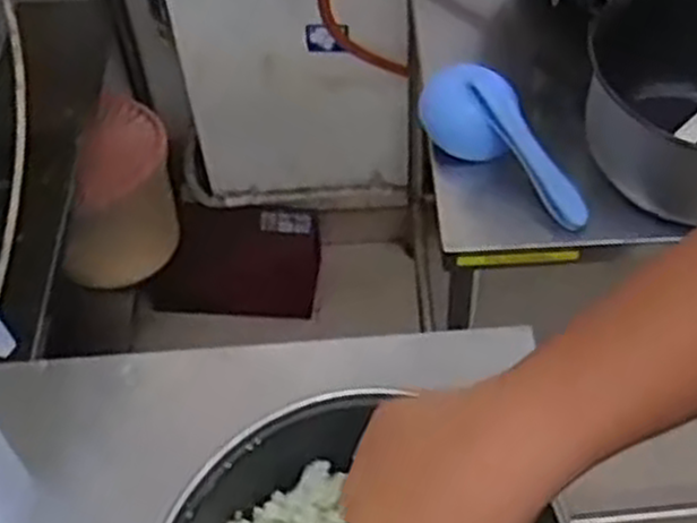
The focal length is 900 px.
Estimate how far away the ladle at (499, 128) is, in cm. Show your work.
Edge pixels: (461, 63), (568, 231)
True size ≈ 18.6 cm
Size in the image = √((568 − 461)² + (231 − 63)²) = 199 px
Distance from the camera = focal length × true size / size in the image = 900 × 18.6 / 199 = 84.1 cm
